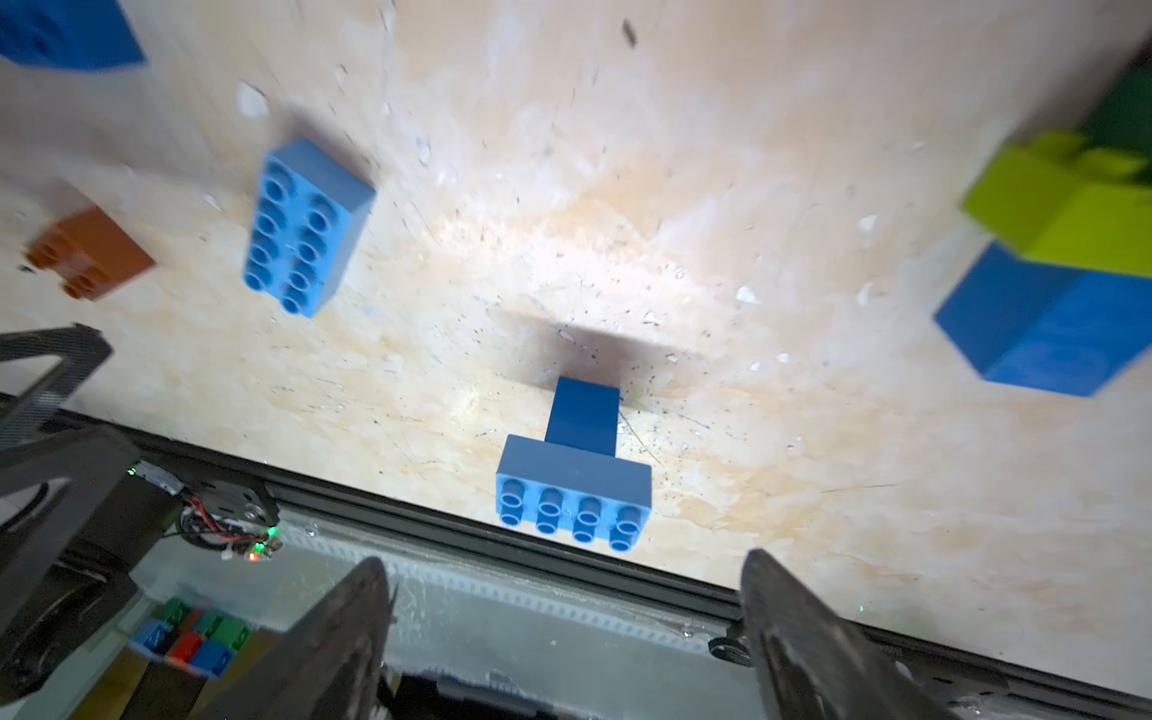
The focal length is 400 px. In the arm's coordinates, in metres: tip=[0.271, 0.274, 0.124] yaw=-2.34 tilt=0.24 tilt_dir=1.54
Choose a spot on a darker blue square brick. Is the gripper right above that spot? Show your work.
Darker blue square brick: pixel (585, 416)
Spot straight below the gripper: (608, 321)
Offset right in the picture: about -0.006 m
Offset up in the picture: about -0.040 m
Picture right, in the arm's axes = (cos(yaw), sin(yaw)) = (cos(-2.34), sin(-2.34)) = (-0.696, -0.718)
Picture up, in the arm's axes = (-sin(yaw), cos(yaw)) = (0.718, -0.696)
Move = offset right * picture right + offset up * picture up = -0.006 * (-0.696, -0.718) + (-0.040) * (0.718, -0.696) = (-0.025, 0.032) m
New position = tip + move = (0.271, 0.274) + (-0.025, 0.032) = (0.246, 0.306) m
Length of the move = sqrt((-0.025)^2 + 0.032^2) = 0.041 m
Lined up (within 0.02 m)? 0.041 >= 0.02, so no
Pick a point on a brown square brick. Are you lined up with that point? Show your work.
Brown square brick: pixel (88, 253)
Spot straight below the gripper: (608, 321)
Offset right in the picture: about -0.239 m
Offset up in the picture: about 0.019 m
Picture right, in the arm's axes = (cos(yaw), sin(yaw)) = (cos(-2.34), sin(-2.34)) = (-0.696, -0.718)
Picture up, in the arm's axes = (-sin(yaw), cos(yaw)) = (0.718, -0.696)
Move = offset right * picture right + offset up * picture up = -0.239 * (-0.696, -0.718) + 0.019 * (0.718, -0.696) = (0.180, 0.158) m
New position = tip + move = (0.271, 0.274) + (0.180, 0.158) = (0.451, 0.432) m
Length of the move = sqrt(0.180^2 + 0.158^2) = 0.240 m
Lined up (within 0.02 m)? 0.240 >= 0.02, so no
